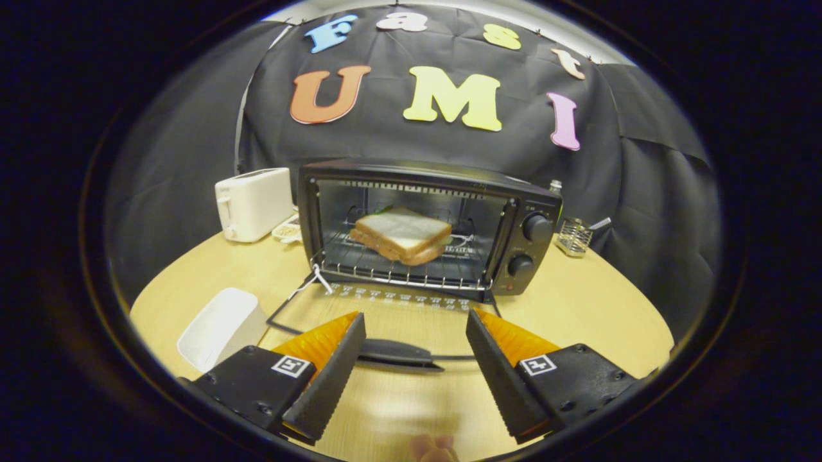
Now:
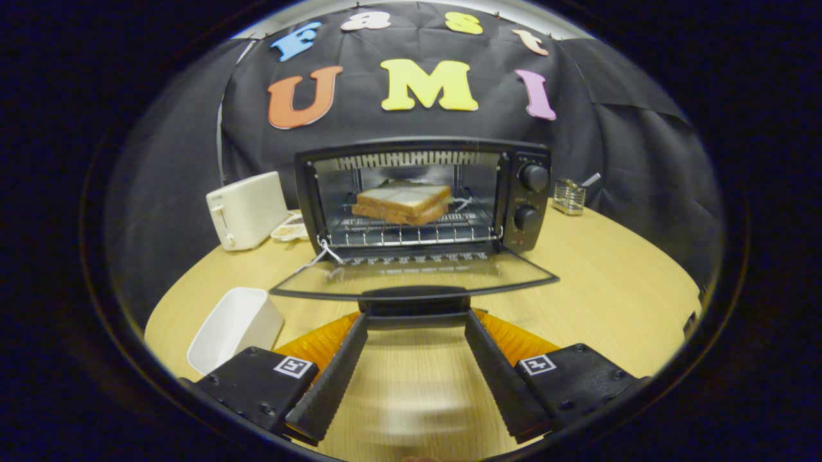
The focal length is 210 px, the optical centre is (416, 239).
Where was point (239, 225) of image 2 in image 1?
[242, 218]
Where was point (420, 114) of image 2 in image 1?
[441, 128]
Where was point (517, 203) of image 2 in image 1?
[514, 251]
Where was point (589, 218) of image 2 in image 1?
[590, 261]
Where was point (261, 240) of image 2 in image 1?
[261, 235]
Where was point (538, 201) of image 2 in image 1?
[536, 251]
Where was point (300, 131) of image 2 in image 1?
[319, 128]
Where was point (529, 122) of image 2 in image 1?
[551, 151]
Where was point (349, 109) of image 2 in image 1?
[370, 112]
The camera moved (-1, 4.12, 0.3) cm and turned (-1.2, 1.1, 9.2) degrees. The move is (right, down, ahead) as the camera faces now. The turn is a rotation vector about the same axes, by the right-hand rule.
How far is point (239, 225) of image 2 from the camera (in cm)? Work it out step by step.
Same point in image 1: (242, 218)
Lens distortion: too large to triangulate
Estimated depth ≈ 31.8 cm
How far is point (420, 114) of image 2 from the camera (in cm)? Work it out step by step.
Same point in image 1: (441, 128)
Lens distortion: too large to triangulate
Estimated depth ≈ 57.7 cm
